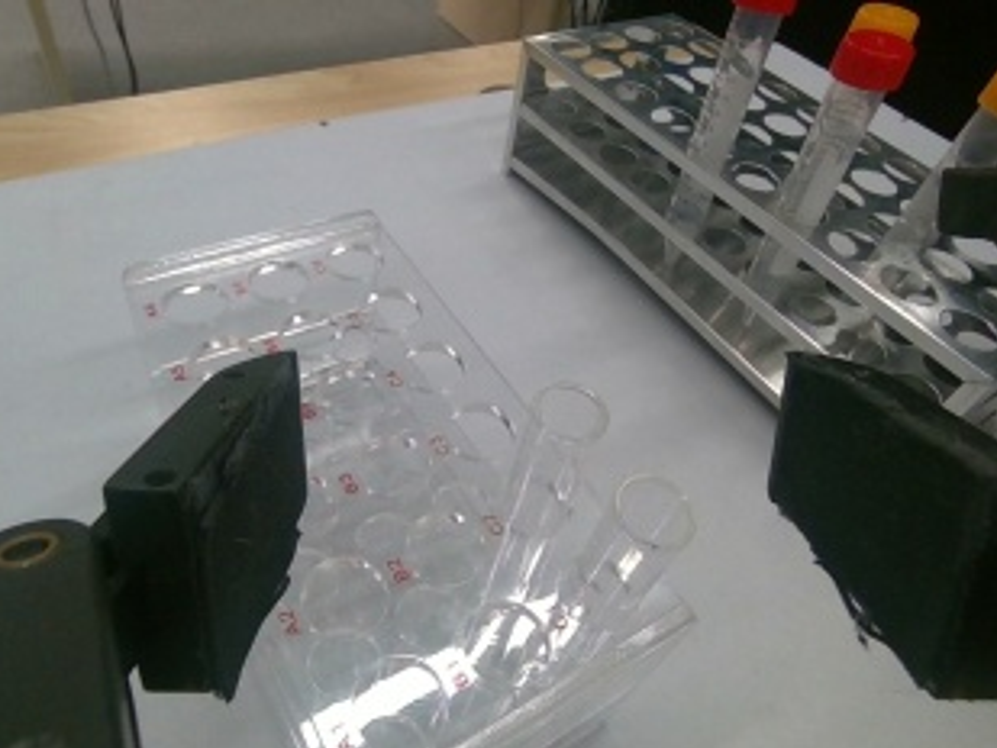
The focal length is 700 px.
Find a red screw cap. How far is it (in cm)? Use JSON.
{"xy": [872, 56], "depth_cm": 20.7}
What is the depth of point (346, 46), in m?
2.057
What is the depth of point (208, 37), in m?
1.990
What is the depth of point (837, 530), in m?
0.088
